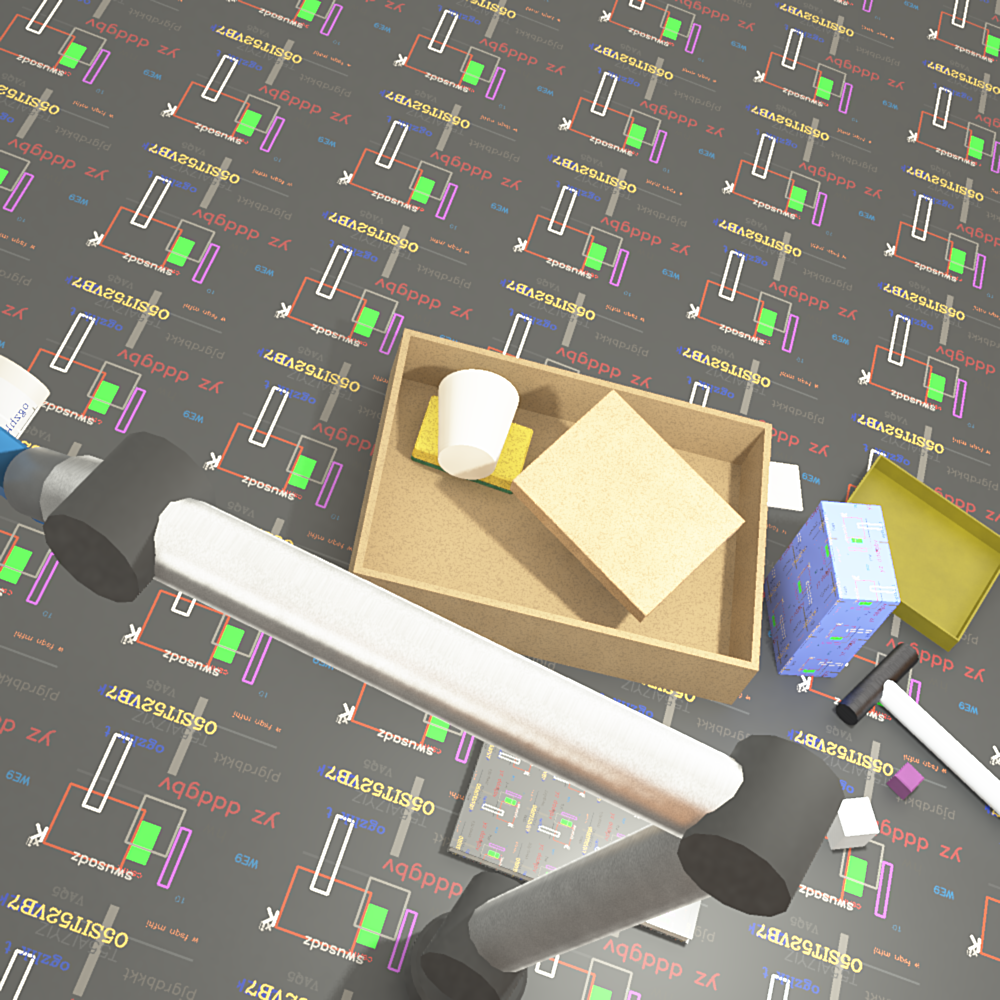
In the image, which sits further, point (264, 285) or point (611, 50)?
point (611, 50)

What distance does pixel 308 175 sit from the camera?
2031 mm

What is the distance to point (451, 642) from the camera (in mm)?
1160

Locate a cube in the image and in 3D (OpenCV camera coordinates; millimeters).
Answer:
(905, 781), at (397, 276, 1764)

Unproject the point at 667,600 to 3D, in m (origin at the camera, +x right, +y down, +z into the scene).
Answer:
(0.171, 0.102, 1.835)

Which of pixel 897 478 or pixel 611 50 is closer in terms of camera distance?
pixel 897 478

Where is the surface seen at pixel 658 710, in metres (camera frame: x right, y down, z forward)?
(0.155, 0.206, 1.766)

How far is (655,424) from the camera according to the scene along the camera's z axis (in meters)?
1.914

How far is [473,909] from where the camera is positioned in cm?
147.4

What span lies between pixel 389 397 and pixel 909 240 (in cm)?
76.6

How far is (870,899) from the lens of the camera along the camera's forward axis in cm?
171.1

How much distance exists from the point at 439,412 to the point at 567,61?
62.1 centimetres

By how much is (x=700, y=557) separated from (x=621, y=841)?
0.521 meters

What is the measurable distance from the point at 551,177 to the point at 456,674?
1.091 m

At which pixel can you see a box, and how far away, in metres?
(830, 589), 1.715 metres

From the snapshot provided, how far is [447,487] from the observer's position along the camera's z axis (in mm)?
1844

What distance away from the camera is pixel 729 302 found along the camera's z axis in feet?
6.834

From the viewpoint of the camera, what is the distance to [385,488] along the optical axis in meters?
1.825

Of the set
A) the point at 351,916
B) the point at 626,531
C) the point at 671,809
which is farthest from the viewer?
the point at 626,531
